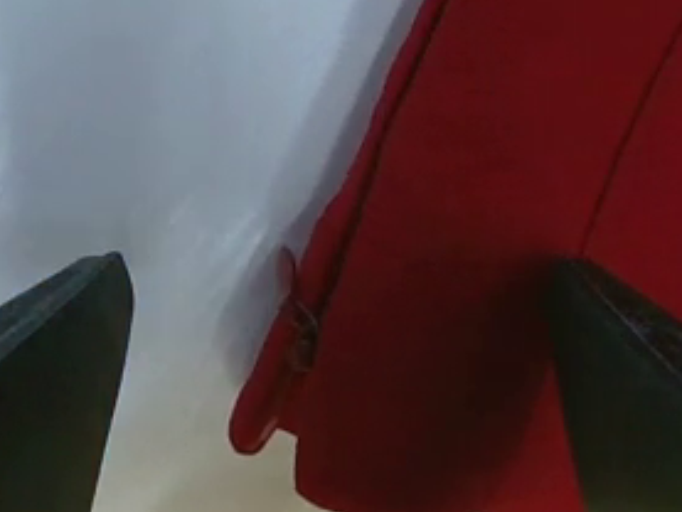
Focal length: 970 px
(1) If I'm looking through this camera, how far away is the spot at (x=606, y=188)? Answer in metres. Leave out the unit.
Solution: 0.151
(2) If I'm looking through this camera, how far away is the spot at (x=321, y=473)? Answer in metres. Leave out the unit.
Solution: 0.174
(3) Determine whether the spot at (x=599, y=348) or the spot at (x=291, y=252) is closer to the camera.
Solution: spot at (x=599, y=348)
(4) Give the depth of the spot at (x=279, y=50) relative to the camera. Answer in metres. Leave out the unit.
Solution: 0.145
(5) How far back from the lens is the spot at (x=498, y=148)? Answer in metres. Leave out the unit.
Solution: 0.147
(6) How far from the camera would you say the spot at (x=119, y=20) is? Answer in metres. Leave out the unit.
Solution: 0.140
